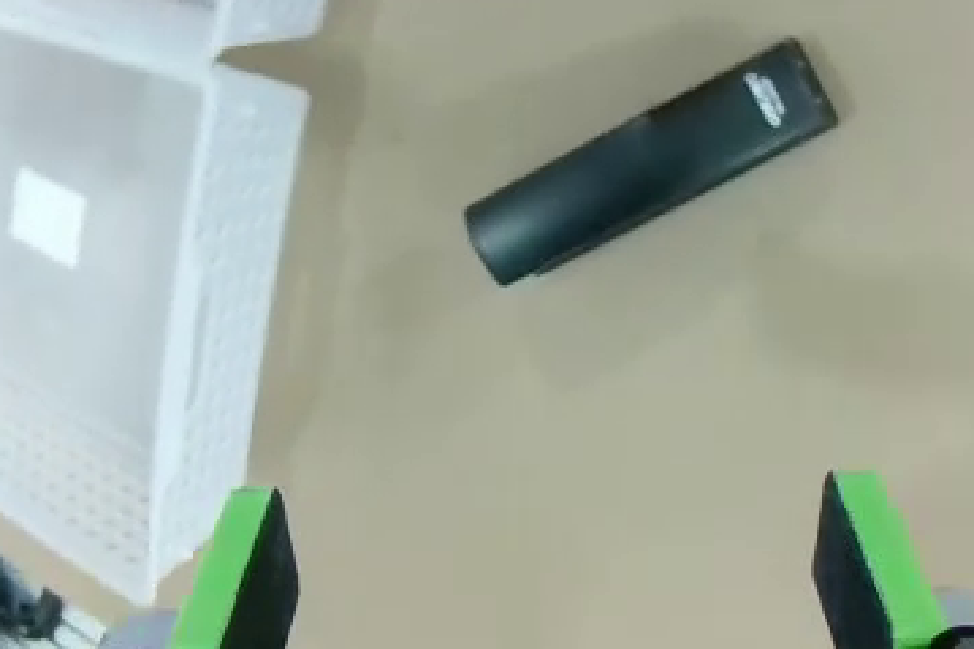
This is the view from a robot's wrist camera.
<question>Need the stapler near (649, 164)'s length. In m, please.</question>
<answer>0.116 m</answer>
<question>To grasp the stapler near (649, 164), what opening width is needed (m)?</question>
<answer>0.029 m</answer>
